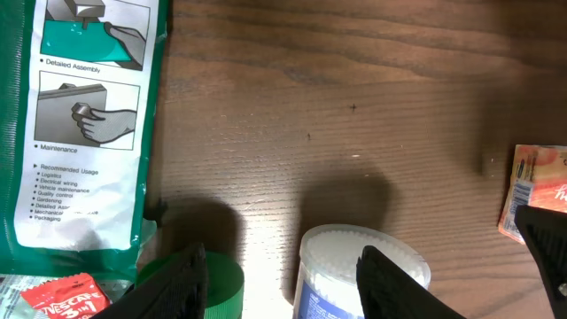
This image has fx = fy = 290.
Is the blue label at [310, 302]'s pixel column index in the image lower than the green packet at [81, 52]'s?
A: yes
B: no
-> B
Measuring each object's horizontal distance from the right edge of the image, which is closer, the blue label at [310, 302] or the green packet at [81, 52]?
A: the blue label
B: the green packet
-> A
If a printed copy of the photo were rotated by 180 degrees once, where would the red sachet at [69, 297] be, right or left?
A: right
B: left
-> A
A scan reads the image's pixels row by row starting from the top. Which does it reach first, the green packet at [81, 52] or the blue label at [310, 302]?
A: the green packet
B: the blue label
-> A
